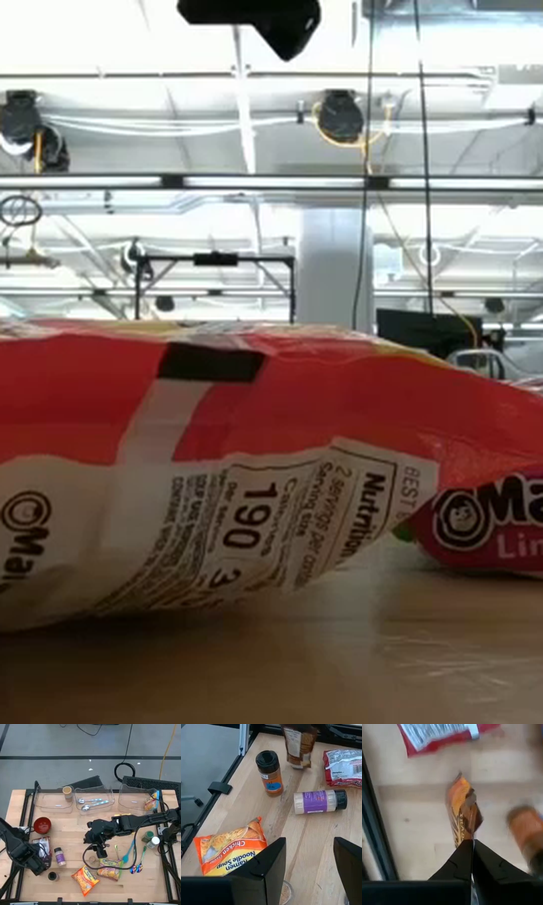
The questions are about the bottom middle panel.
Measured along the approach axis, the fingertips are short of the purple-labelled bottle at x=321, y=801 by 23.1 cm.
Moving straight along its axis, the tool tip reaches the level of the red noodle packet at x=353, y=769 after 28.8 cm.
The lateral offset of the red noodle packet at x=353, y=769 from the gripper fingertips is 12.5 cm right.
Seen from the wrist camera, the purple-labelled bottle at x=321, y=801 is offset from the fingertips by 4.5 cm right.
